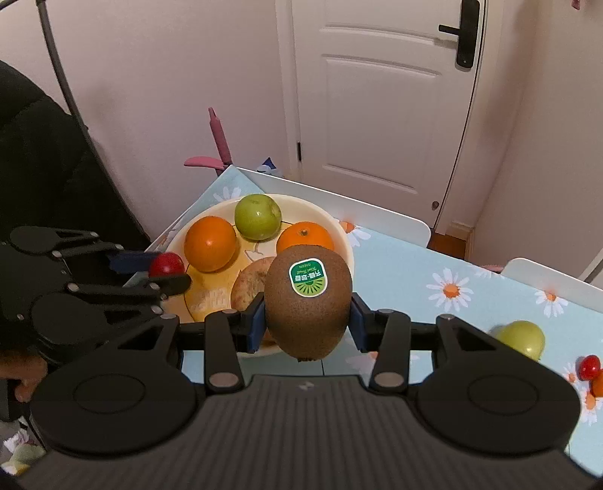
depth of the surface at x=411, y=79 91.2 centimetres
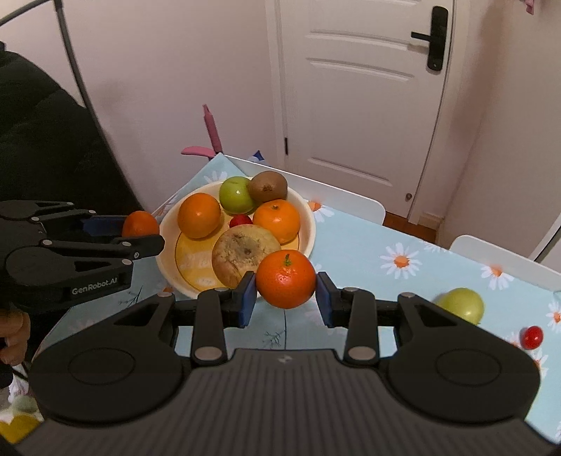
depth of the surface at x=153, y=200 86.0 centimetres
